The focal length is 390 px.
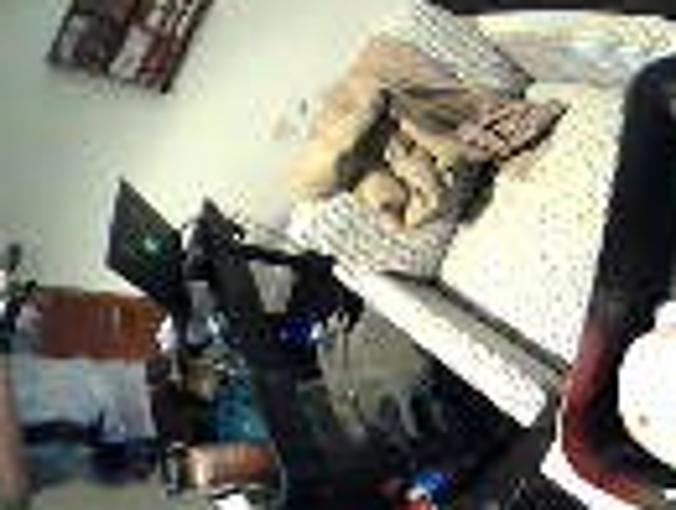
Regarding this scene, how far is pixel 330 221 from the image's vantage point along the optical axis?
0.91m

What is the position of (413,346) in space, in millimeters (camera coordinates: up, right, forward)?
(-257, 206, 1094)

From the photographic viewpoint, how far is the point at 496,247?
2.934 ft

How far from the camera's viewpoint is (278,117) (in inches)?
89.49

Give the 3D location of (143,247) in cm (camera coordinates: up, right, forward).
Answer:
(3.2, -45.8, 93.4)

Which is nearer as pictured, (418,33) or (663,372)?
(663,372)

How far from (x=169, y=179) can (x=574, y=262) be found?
6.728 ft

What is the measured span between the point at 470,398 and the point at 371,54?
3.224ft

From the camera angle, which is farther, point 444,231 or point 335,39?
point 335,39

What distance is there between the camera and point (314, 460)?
70.0 centimetres

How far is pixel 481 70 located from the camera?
91.9 cm

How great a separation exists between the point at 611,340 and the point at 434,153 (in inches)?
24.71

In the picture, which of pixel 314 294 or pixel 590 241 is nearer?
pixel 590 241

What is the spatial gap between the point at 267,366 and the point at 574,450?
0.72m

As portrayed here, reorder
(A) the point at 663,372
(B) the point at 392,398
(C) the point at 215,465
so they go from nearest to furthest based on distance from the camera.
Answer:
(A) the point at 663,372 < (C) the point at 215,465 < (B) the point at 392,398

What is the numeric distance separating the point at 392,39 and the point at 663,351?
2.886 ft

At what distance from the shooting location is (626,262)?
0.27m

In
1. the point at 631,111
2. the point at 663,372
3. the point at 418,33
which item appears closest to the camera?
the point at 663,372

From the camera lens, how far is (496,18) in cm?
87.4

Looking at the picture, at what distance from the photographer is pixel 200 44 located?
1.96 m

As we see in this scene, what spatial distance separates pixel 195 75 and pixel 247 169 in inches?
22.89

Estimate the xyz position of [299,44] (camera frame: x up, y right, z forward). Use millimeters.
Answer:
(1148, -275, 2151)

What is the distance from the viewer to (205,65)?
201.8 centimetres
